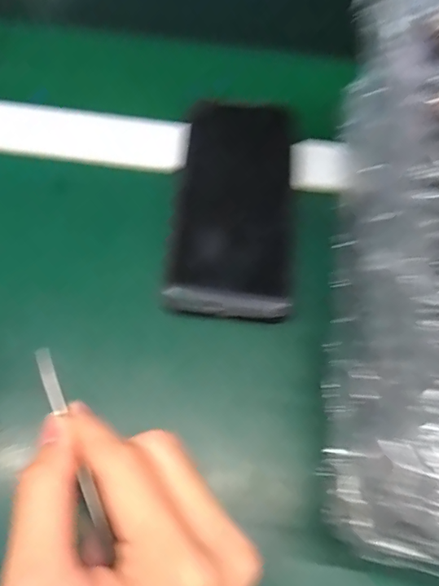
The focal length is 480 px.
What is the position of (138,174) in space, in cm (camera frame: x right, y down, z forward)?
(-5.5, -8.1, 32.8)

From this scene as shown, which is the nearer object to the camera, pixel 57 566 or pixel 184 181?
pixel 57 566

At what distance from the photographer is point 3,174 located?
1.040 ft

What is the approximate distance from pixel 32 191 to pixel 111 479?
21.2 cm

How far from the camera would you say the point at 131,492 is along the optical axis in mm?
168

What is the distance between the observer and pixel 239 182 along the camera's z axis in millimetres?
326

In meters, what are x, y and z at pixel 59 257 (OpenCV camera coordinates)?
(-0.100, -0.022, 0.297)

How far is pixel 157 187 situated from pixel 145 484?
0.674 ft

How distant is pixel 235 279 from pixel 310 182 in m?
0.090

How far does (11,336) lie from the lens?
280mm

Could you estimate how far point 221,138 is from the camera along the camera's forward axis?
337 millimetres

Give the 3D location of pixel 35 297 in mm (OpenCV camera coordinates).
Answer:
(-112, 3, 288)

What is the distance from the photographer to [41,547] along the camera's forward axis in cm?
16.8

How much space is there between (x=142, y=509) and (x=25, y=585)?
0.157 ft

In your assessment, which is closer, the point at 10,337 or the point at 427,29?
the point at 427,29

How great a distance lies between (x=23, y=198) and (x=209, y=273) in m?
0.133

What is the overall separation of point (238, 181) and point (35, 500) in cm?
22.9

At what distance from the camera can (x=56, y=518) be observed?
175 mm

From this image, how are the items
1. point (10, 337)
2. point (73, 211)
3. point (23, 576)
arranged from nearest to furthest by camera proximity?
point (23, 576) → point (10, 337) → point (73, 211)

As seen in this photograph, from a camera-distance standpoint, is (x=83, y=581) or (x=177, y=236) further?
(x=177, y=236)

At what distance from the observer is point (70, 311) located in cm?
28.8

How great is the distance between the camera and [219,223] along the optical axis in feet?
1.014

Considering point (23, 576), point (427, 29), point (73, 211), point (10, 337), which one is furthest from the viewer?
point (73, 211)
